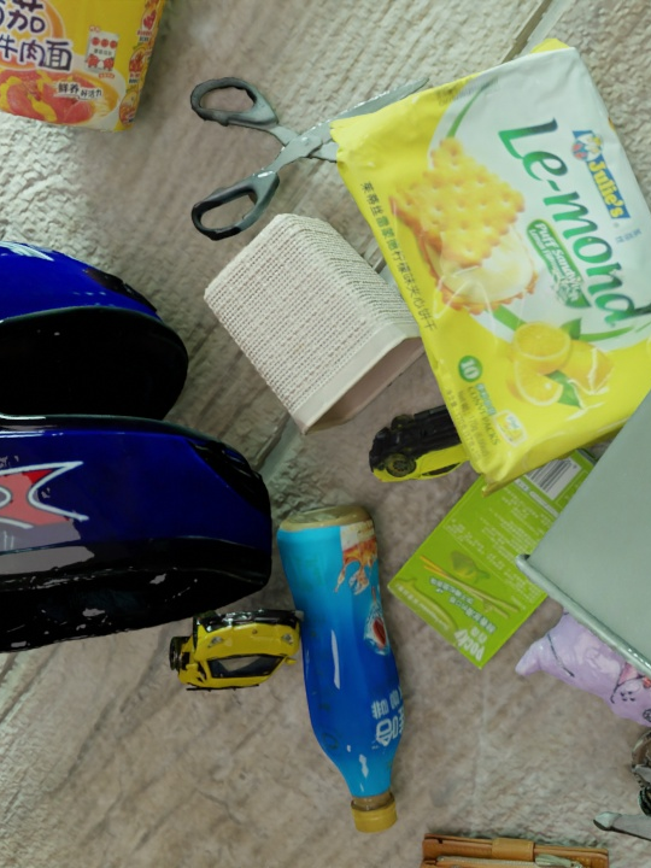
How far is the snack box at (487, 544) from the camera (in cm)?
72.2
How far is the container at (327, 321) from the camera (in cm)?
69.8
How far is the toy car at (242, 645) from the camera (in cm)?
72.0
